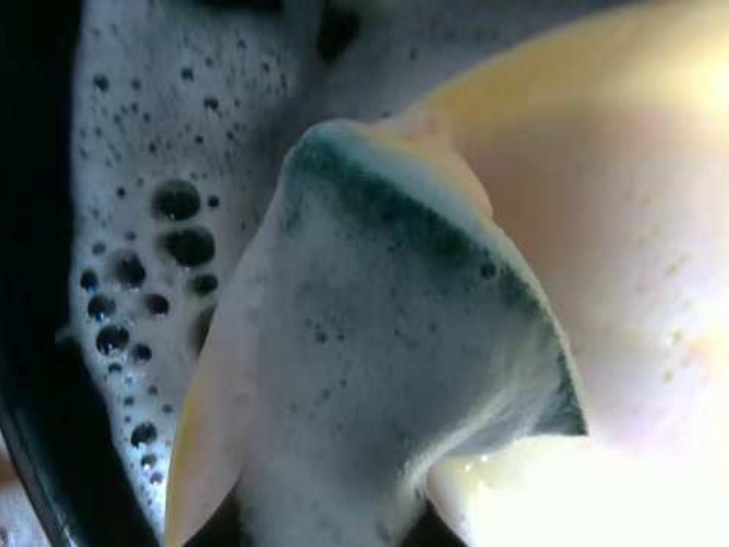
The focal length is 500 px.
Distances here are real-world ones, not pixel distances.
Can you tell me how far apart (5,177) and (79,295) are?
2.8 cm

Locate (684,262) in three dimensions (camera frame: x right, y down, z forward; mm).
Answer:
(76, -3, 123)

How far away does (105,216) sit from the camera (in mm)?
100

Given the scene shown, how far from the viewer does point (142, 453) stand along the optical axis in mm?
107

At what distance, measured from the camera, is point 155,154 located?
0.099 meters

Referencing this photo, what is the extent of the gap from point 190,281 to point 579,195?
0.090 m

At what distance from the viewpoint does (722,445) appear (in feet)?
0.433

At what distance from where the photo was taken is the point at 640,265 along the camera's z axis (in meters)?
0.122

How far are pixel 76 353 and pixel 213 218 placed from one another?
0.141ft

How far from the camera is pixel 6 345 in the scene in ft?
0.333

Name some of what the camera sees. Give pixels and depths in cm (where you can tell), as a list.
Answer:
- tray floor (132, 274): 10.2 cm
- foamy green-backed sponge (400, 350)
- yellow plate (655, 228): 12.0 cm

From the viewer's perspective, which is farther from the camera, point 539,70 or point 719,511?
point 719,511

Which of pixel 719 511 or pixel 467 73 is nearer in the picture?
pixel 467 73

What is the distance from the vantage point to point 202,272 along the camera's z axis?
103 millimetres

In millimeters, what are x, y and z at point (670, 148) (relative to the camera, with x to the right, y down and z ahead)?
(69, -28, 117)

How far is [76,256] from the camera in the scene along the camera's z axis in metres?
0.100

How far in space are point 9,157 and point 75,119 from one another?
1.5cm
